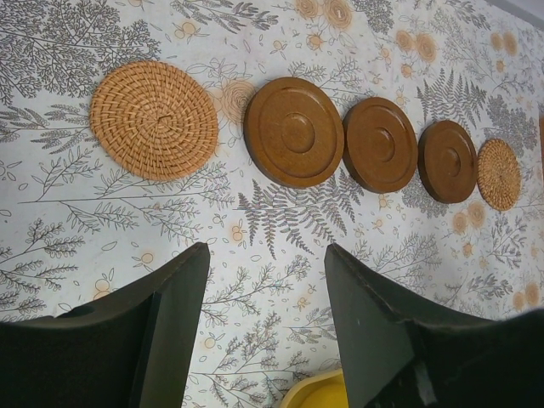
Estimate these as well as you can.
Prompt: Find: distance between gripper tips and the tan woven coaster at <154, 118>. Answer in m.
Response: 0.174

